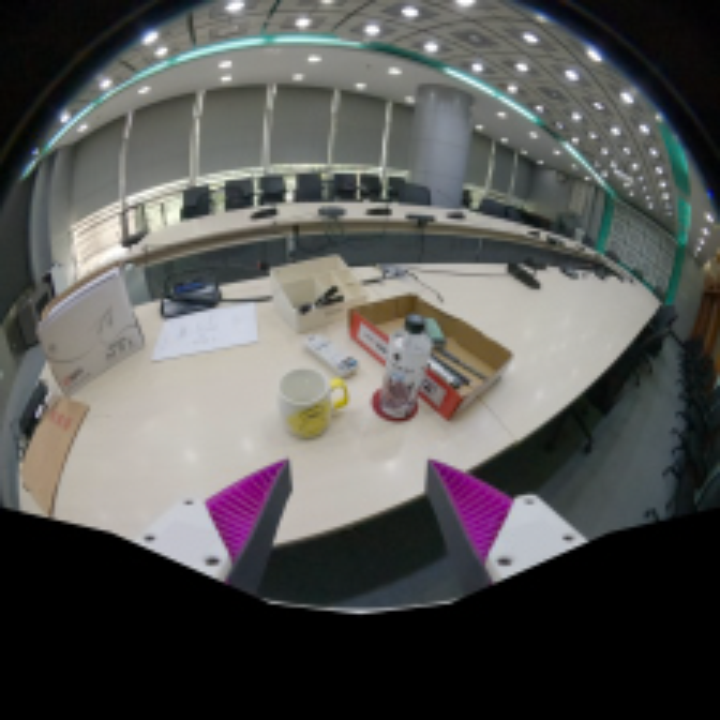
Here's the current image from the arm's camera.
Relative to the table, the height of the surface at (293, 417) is 2.1 inches.
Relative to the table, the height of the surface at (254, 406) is 0.0 inches.
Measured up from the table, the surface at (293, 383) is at 2.7 inches.
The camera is 15.6 inches above the table.
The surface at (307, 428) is 1.2 inches above the table.
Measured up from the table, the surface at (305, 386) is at 2.4 inches.
